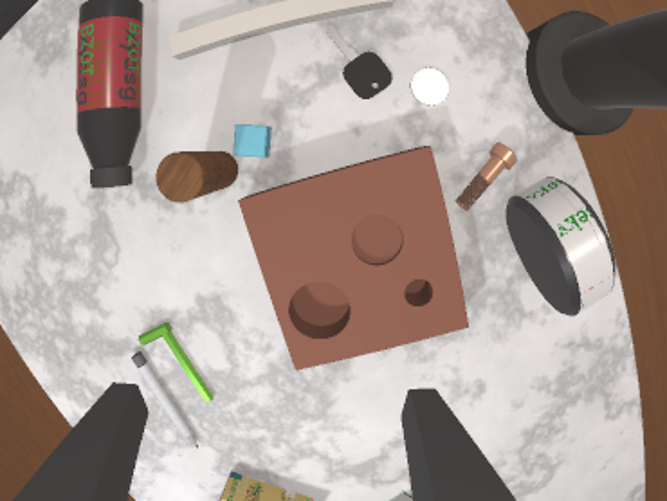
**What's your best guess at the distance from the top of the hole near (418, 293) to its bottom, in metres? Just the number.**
0.027

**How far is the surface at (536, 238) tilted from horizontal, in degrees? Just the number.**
89

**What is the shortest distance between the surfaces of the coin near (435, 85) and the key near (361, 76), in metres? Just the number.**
0.013

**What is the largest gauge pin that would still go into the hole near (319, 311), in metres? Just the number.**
0.040

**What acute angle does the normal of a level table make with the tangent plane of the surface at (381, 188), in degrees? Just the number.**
90

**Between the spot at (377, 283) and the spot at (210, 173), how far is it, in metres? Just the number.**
0.122

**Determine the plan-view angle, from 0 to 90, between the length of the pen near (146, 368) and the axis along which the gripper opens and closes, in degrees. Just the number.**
65

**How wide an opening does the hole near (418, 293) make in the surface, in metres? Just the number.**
0.019

